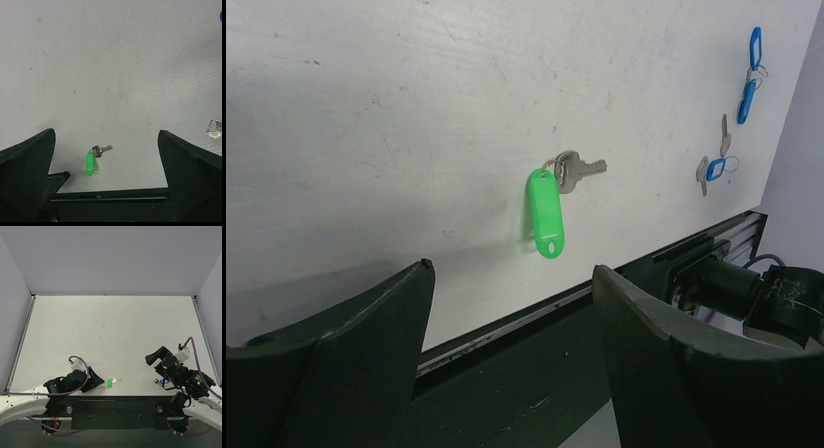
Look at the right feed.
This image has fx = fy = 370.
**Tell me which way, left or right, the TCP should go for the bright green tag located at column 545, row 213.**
To line up with the bright green tag located at column 545, row 213, the gripper must shift right.

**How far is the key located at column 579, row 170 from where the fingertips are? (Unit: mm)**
From the fingertips, the distance to the key located at column 579, row 170 comes to 98 mm.

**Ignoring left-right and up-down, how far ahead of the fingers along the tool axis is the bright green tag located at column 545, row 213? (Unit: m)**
The forward distance from the fingertips along the gripper's axis to the bright green tag located at column 545, row 213 is 0.049 m.

